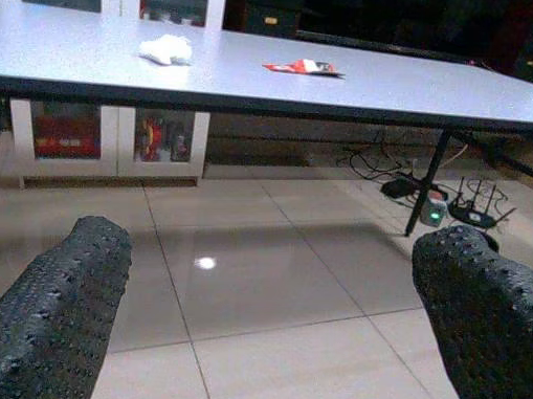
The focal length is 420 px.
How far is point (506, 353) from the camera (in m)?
0.070
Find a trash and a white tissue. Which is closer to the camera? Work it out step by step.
Trash: at (306, 67), depth ≈ 76.0 cm
White tissue: at (172, 49), depth ≈ 62.2 cm
Comparison: 62.2 < 76.0
Closer: white tissue
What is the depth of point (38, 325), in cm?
6.5
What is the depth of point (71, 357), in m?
0.072
